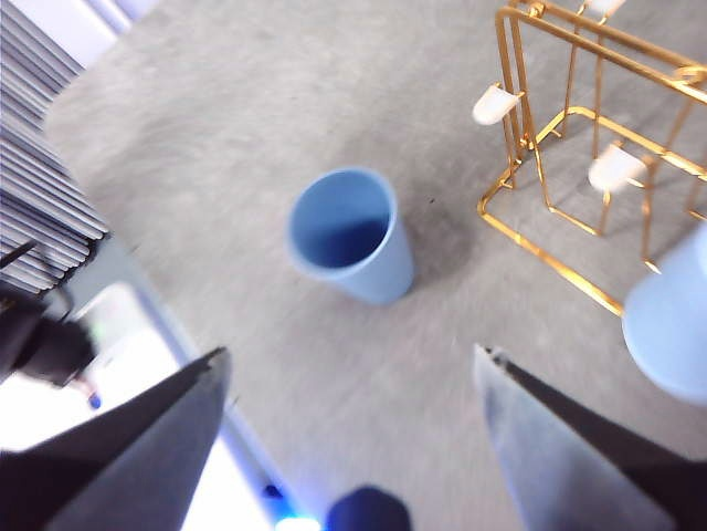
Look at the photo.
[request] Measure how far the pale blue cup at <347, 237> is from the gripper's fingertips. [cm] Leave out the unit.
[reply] 29.2
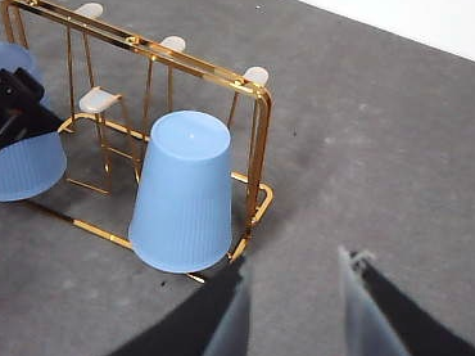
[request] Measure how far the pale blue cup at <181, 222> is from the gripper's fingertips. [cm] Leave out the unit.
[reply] 29.4
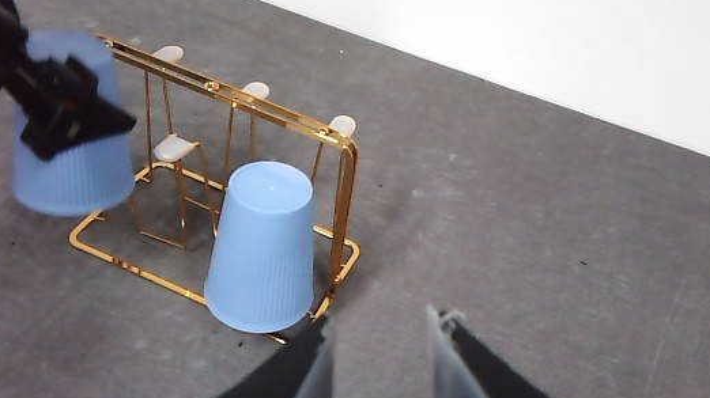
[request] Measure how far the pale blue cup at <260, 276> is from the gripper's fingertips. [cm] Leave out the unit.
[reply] 29.2
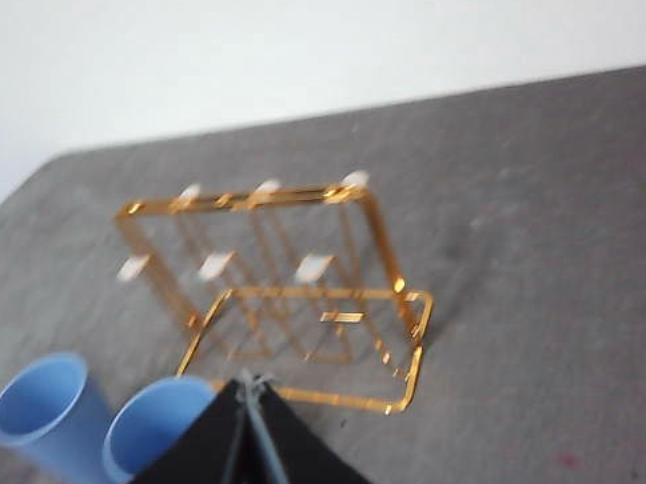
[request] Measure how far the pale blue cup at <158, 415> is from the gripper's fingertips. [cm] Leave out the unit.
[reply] 32.5
